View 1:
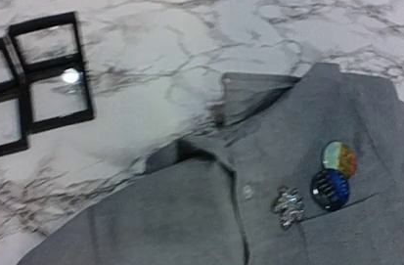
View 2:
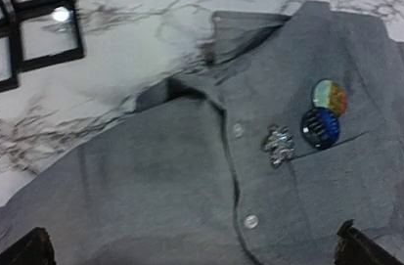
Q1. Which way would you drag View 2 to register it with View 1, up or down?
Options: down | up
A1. down

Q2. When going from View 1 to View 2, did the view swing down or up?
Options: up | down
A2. down

